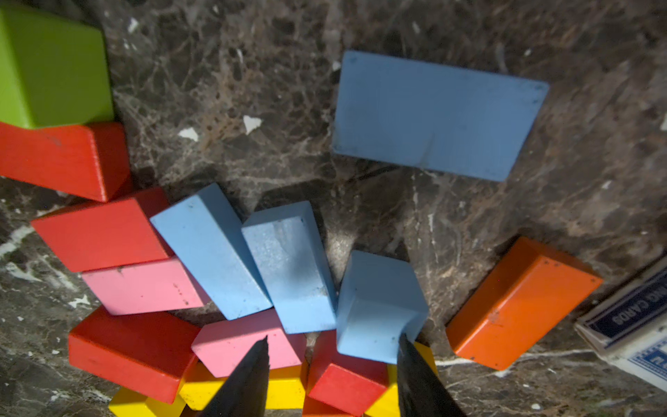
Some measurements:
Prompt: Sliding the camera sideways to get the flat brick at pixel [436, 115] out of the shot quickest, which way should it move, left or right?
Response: left

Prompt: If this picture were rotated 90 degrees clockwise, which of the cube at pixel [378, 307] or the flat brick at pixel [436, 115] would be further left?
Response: the cube

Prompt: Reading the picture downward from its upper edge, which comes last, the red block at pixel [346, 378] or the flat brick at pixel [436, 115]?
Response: the red block

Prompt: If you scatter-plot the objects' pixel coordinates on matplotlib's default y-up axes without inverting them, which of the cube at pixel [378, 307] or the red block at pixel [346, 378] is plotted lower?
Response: the cube

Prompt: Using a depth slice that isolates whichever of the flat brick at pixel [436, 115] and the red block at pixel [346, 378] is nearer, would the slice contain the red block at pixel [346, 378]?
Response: no

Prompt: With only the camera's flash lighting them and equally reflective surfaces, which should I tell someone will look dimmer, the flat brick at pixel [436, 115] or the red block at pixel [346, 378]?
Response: the red block

